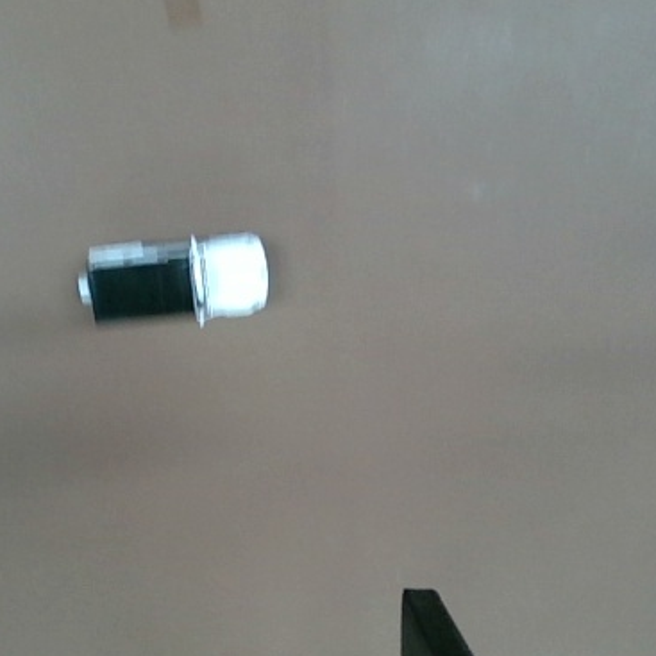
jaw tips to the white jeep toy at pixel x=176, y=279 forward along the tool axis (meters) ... 0.332
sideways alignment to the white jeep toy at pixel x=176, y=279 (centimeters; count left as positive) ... +3.9
